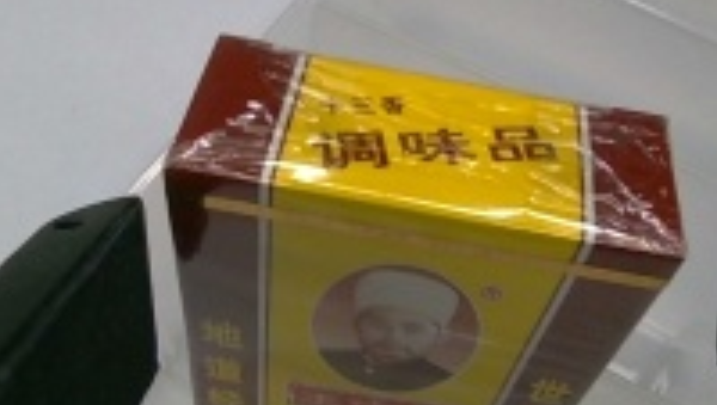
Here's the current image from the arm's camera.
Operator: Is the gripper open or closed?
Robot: I can't tell, because only one dark finger seems to be in view at the left edge.
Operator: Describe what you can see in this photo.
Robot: A yellow and dark red box with Chinese writing and an oval portrait fills much of the view. Clear plastic surfaces and a pale grey background are behind it. A dark piece that looks like part of a gripper sticks in from the left edge.
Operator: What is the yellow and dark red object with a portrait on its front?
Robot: It is a box of seasoning wrapped in clear plastic.
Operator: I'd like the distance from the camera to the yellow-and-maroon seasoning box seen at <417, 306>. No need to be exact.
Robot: About 10 centimetres.
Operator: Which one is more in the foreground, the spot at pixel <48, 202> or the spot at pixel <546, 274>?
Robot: The spot at pixel <546, 274>.
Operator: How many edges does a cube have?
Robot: Twelve edges
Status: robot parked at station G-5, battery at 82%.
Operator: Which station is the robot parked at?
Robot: The robot is parked at station G-5.
